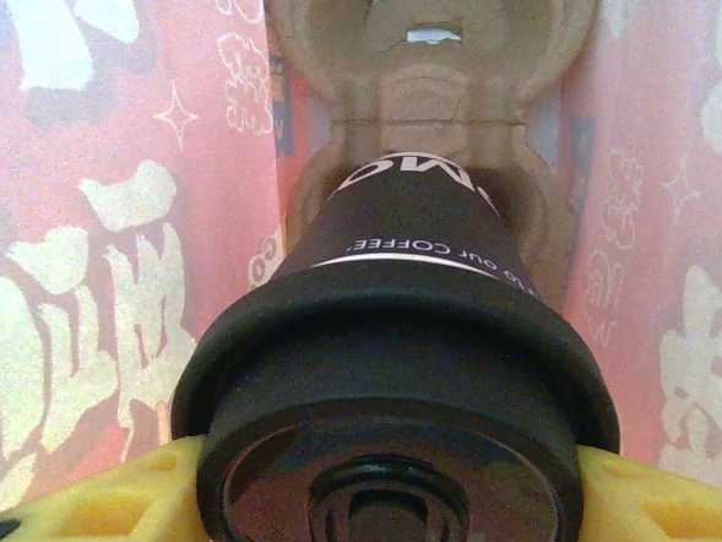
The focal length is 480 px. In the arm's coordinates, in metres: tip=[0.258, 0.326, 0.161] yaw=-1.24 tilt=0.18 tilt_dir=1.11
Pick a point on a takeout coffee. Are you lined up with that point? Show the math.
Takeout coffee: at (405, 368)
Going straight down, the gripper lands at: (399, 470)
Error right in the picture ≈ 0.003 m
Error up in the picture ≈ 0.030 m
Picture right, in the arm's axes = (cos(yaw), sin(yaw)) = (cos(-1.24), sin(-1.24)) = (0.325, -0.946)
Picture up, in the arm's axes = (-sin(yaw), cos(yaw)) = (0.946, 0.325)
Move = error right * picture right + error up * picture up = 0.003 * (0.325, -0.946) + 0.030 * (0.946, 0.325) = (0.029, 0.007) m
New position = tip + move = (0.258, 0.326) + (0.029, 0.007) = (0.287, 0.333) m
Distance to move = sqrt(0.029^2 + 0.007^2) = 0.030 m
Lined up (within 0.02 m)? 0.030 >= 0.02, so no
